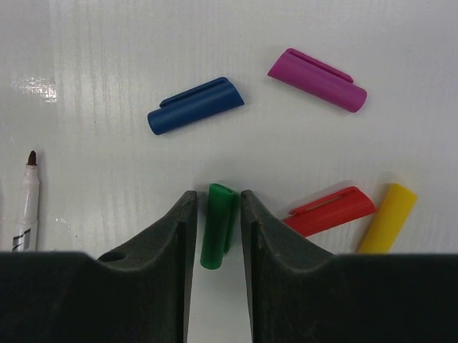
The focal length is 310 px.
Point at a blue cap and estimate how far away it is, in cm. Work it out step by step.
Location: (213, 97)
Opposite edges: (148, 120), (236, 89)
Apparent size = √((236 − 148)² + (120 − 89)²) = 93 px
Real size ≈ 4.0 cm
Depth = focal length × real size / apparent size = 310 × 4.0 / 93 = 13.3 cm
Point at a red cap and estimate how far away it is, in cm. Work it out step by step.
Location: (348, 204)
Opposite edges: (323, 198), (333, 226)
Apparent size = √((333 − 323)² + (226 − 198)²) = 30 px
Real size ≈ 1.4 cm
Depth = focal length × real size / apparent size = 310 × 1.4 / 30 = 14.5 cm
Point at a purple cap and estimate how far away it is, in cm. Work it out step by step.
Location: (295, 68)
Opposite edges: (277, 60), (365, 99)
Apparent size = √((365 − 277)² + (99 − 60)²) = 96 px
Real size ≈ 4.0 cm
Depth = focal length × real size / apparent size = 310 × 4.0 / 96 = 12.9 cm
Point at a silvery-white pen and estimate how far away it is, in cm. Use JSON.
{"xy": [25, 232], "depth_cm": 15.0}
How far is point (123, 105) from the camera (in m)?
0.14
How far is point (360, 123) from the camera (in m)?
0.14
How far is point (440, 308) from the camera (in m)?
0.03
